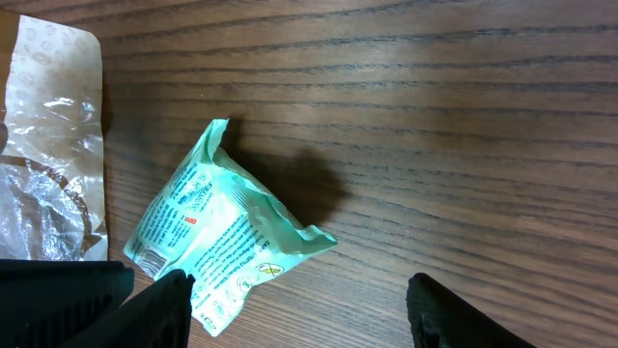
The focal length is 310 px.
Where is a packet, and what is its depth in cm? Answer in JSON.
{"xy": [217, 231], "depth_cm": 14.1}
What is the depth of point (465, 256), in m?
0.136
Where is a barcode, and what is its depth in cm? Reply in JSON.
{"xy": [153, 261], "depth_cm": 17.9}
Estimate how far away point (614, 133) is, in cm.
10.3
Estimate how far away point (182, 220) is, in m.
0.148
